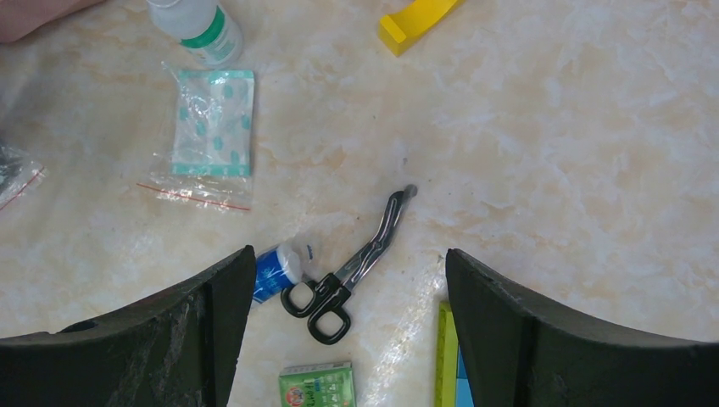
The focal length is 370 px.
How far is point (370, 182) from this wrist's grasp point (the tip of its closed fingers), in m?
0.160

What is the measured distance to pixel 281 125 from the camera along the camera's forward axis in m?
0.307

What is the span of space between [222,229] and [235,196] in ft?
0.098

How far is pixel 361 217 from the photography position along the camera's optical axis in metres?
0.303

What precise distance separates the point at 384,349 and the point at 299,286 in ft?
0.286

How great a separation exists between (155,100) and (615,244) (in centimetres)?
40.2

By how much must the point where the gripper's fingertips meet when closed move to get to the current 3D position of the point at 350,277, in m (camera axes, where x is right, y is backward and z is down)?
(-0.004, -0.151, 0.038)

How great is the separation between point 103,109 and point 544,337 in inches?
14.55

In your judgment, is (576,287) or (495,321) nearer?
(495,321)

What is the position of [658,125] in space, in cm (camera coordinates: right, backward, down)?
(24.4, -29.6, -6.6)

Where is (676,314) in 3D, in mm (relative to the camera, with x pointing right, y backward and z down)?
(256, -292, 87)

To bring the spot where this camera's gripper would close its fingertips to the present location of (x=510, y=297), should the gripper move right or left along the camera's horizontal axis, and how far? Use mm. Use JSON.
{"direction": "right", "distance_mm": 43}

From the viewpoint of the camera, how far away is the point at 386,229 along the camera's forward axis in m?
0.300

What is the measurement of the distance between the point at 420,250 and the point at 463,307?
0.577 ft

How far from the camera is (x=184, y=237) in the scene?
0.308 meters

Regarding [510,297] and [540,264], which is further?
[540,264]

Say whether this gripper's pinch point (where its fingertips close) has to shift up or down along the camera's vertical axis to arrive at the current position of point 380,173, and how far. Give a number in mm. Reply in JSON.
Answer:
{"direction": "up", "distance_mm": 47}

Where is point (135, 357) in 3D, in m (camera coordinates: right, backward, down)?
(-0.042, -0.067, 0.028)

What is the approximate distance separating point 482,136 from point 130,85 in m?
0.303

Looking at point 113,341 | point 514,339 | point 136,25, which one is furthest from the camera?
point 136,25

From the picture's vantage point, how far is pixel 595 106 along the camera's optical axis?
0.298 meters

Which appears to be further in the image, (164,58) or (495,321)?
(164,58)

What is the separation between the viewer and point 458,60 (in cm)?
30.3

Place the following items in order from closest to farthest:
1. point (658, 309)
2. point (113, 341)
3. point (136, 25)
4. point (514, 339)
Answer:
point (113, 341)
point (514, 339)
point (658, 309)
point (136, 25)

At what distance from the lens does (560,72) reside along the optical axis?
30.0cm

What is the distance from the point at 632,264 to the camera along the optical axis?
0.295 meters

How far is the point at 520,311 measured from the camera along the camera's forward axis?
8.5 cm
